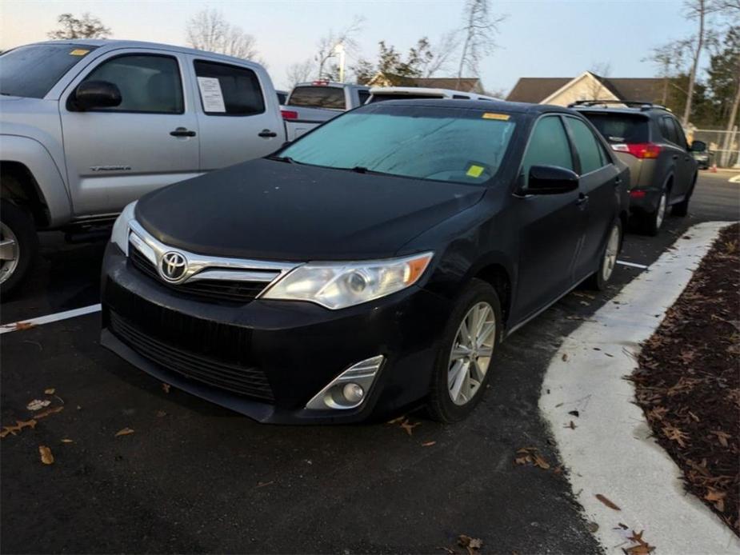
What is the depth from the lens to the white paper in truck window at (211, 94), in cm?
577.0
